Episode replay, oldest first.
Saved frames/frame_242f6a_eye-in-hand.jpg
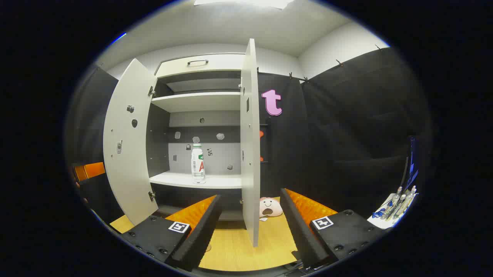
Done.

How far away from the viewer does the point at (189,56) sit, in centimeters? Roughly 50.5 cm
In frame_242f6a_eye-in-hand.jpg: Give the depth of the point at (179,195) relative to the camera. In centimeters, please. Roughly 71.7 cm
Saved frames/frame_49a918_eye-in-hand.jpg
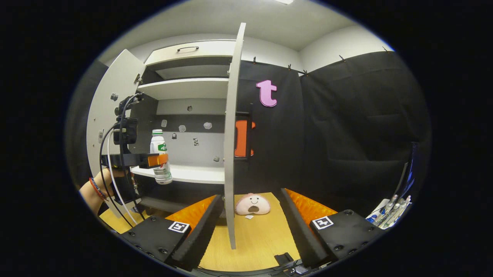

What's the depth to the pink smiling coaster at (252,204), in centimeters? Roughly 65.7 cm
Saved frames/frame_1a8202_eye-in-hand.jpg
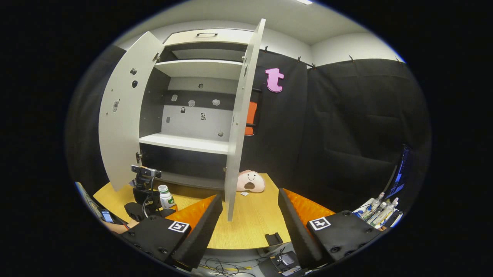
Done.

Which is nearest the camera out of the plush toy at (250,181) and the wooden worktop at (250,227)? The wooden worktop
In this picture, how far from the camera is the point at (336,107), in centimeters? Roughly 82.0 cm
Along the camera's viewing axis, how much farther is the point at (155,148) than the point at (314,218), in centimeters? Roughly 58.7 cm
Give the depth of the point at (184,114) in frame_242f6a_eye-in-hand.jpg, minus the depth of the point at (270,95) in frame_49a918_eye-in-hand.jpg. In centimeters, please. -24.2 cm
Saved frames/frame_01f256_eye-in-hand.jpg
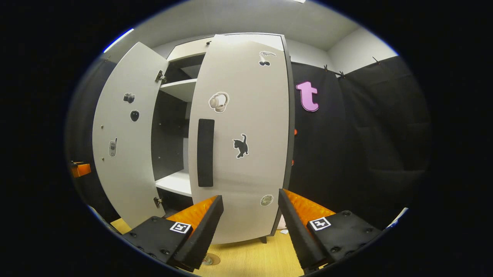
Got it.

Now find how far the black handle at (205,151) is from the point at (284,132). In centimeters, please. Roughly 22.2 cm
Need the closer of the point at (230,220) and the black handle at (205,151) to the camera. The black handle at (205,151)
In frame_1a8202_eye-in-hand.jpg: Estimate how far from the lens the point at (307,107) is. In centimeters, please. Roughly 109.8 cm
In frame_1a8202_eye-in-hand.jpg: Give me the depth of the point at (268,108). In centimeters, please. Roughly 103.6 cm
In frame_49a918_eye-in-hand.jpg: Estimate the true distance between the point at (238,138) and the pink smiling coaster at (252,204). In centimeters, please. Roughly 56.1 cm
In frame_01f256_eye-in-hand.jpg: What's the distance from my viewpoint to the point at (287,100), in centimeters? Roughly 33.6 cm
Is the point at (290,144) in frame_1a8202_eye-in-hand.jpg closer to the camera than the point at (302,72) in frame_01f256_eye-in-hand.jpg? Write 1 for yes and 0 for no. 0
